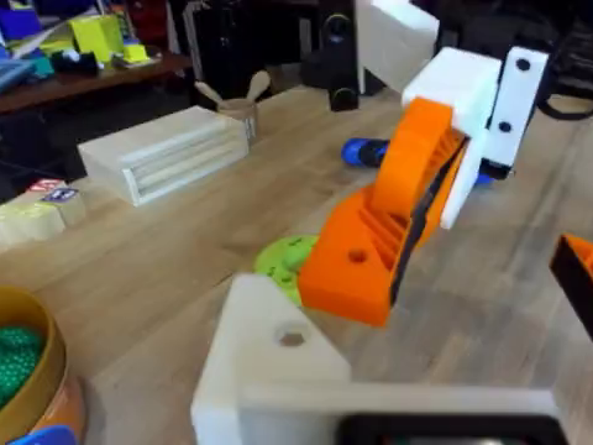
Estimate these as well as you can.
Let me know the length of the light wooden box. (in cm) 20.8
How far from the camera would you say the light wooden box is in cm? 56.0
